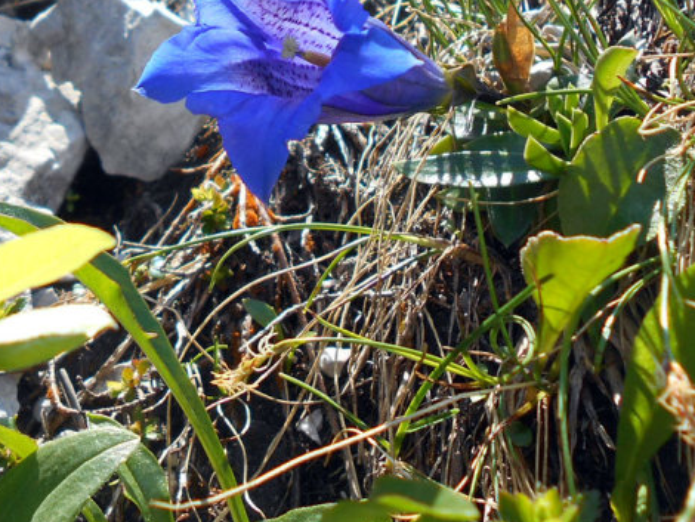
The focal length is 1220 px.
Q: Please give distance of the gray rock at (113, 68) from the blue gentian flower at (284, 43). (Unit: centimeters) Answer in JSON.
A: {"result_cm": 6.4}
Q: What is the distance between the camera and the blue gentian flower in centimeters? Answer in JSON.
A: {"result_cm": 22.0}
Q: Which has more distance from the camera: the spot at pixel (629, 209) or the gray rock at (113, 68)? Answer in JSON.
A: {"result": "gray rock at (113, 68)"}
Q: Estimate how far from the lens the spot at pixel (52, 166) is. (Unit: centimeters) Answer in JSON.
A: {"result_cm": 26.8}
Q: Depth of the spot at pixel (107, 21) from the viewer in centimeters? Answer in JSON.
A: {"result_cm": 27.9}
